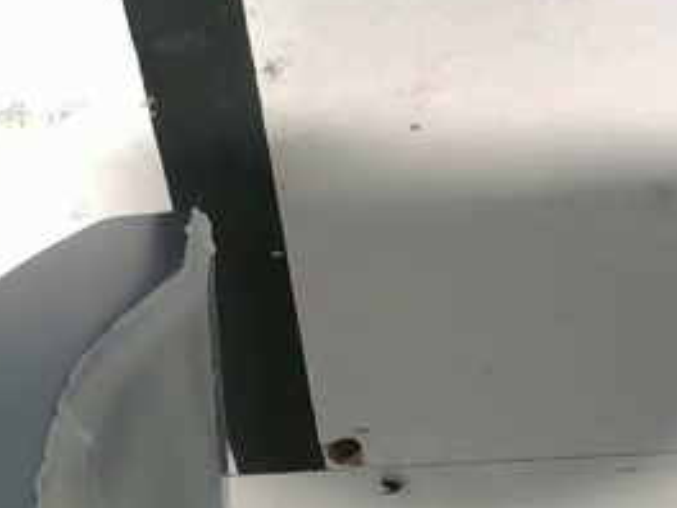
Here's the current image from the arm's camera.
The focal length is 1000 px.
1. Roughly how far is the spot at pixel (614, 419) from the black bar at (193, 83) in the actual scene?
0.112 meters.
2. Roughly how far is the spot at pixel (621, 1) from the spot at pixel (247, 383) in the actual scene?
0.102 meters.
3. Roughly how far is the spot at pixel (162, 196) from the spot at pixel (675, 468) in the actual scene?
0.124 meters.
